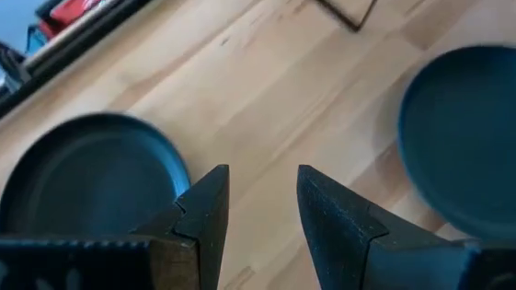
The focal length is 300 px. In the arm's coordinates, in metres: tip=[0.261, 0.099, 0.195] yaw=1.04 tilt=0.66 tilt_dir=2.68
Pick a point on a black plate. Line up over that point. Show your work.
Black plate: at (472, 138)
Going straight down, the gripper lands at: (262, 206)
Error right in the image ≈ 0.217 m
Error up in the image ≈ 0.066 m
Image right, in the arm's axes = (cos(yaw), sin(yaw)) = (cos(1.04), sin(1.04)) = (0.506, 0.862)
Image up, in the arm's axes = (-sin(yaw), cos(yaw)) = (-0.862, 0.506)
Move = error right * image right + error up * image up = 0.217 * (0.506, 0.862) + 0.066 * (-0.862, 0.506) = (0.053, 0.220) m
Target = tip + move = (0.261, 0.099) + (0.053, 0.220) = (0.314, 0.319) m
Length of the move = sqrt(0.053^2 + 0.220^2) = 0.226 m
Already lined up (within 0.02 m)? 0.226 >= 0.02, so no
